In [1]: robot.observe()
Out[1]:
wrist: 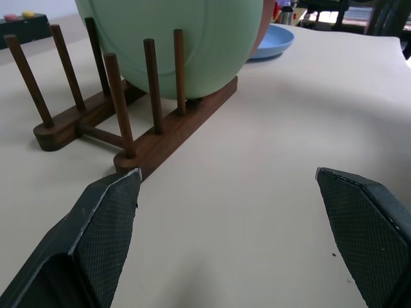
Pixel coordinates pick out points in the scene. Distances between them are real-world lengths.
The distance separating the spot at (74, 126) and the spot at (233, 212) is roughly 17.5 centimetres.
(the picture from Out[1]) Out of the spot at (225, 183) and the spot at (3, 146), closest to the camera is the spot at (225, 183).
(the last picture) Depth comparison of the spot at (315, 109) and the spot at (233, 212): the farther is the spot at (315, 109).
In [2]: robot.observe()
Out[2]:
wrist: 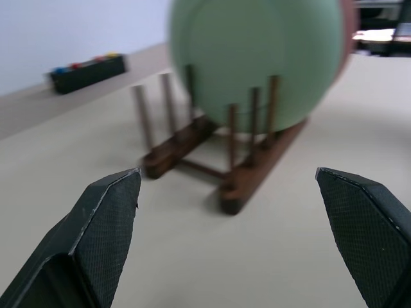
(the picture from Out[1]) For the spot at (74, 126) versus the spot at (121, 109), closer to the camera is the spot at (121, 109).
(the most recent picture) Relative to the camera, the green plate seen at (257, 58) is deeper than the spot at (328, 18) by 3.9 centimetres.
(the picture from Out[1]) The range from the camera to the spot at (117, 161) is 19.6 centimetres.
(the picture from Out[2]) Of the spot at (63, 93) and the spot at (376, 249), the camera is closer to the spot at (376, 249).
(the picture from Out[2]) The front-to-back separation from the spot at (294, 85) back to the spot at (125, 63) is 37.4 centimetres.
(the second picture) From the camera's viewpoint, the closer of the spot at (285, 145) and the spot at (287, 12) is the spot at (287, 12).
